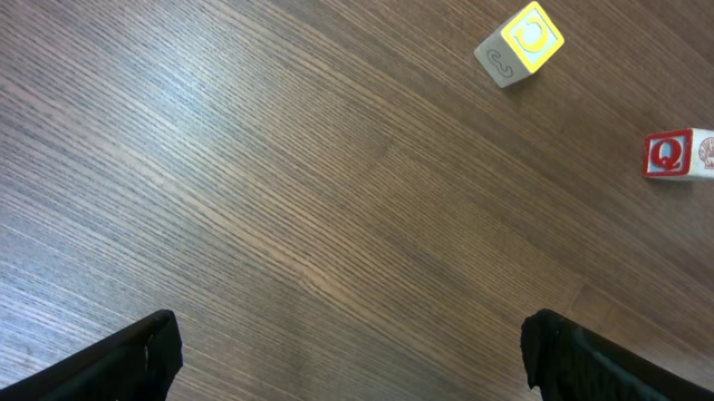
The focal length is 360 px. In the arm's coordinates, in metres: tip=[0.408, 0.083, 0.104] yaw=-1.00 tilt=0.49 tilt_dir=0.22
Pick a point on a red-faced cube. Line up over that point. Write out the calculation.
Red-faced cube: at (681, 149)
Where the gripper would land: (320, 259)
Offset right in the picture: about 0.226 m
Offset up in the picture: about 0.069 m
Picture right, in the arm's axes = (cos(yaw), sin(yaw)) = (cos(-1.00), sin(-1.00)) = (0.540, -0.841)
Picture up, in the arm's axes = (-sin(yaw), cos(yaw)) = (0.841, 0.540)
Move = offset right * picture right + offset up * picture up = 0.226 * (0.540, -0.841) + 0.069 * (0.841, 0.540) = (0.180, -0.153) m
Goal = tip + move = (0.408, 0.083) + (0.180, -0.153) = (0.588, -0.070) m
Length of the move = sqrt(0.180^2 + (-0.153)^2) = 0.236 m
Lined up already (within 0.02 m)? 0.236 >= 0.02, so no
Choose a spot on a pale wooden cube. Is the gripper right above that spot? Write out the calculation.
Pale wooden cube: at (527, 39)
Where the gripper would land: (320, 259)
Offset right in the picture: about 0.110 m
Offset up in the picture: about 0.124 m
Picture right, in the arm's axes = (cos(yaw), sin(yaw)) = (cos(-1.00), sin(-1.00)) = (0.540, -0.841)
Picture up, in the arm's axes = (-sin(yaw), cos(yaw)) = (0.841, 0.540)
Move = offset right * picture right + offset up * picture up = 0.110 * (0.540, -0.841) + 0.124 * (0.841, 0.540) = (0.164, -0.026) m
Goal = tip + move = (0.408, 0.083) + (0.164, -0.026) = (0.572, 0.057) m
Length of the move = sqrt(0.164^2 + (-0.026)^2) = 0.166 m
Lined up (within 0.02 m)? 0.166 >= 0.02, so no
